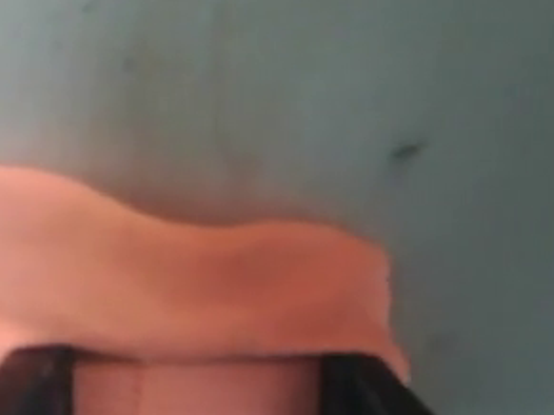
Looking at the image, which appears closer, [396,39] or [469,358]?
[396,39]

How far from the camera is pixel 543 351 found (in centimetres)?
13.4

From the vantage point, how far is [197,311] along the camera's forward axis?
11.6cm

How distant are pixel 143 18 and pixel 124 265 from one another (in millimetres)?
30

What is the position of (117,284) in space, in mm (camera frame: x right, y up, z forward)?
(-20, -10, 115)

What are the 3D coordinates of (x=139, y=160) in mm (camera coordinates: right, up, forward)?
(-17, 6, 117)

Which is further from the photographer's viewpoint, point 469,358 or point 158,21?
point 469,358

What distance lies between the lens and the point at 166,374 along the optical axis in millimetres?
120

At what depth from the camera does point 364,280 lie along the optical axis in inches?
4.84

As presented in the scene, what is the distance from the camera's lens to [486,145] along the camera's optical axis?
0.395ft

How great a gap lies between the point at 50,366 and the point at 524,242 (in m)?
0.063

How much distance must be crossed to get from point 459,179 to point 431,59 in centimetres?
1.7

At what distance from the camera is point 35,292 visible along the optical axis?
0.115 metres

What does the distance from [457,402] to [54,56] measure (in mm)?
74

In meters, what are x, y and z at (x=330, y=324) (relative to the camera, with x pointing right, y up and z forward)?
(0.007, -0.015, 0.120)

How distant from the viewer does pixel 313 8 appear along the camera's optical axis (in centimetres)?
11.1

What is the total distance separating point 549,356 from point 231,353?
46 mm

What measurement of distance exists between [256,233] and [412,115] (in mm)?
24

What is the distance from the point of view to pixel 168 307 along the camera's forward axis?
116 millimetres

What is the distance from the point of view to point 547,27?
0.376 ft
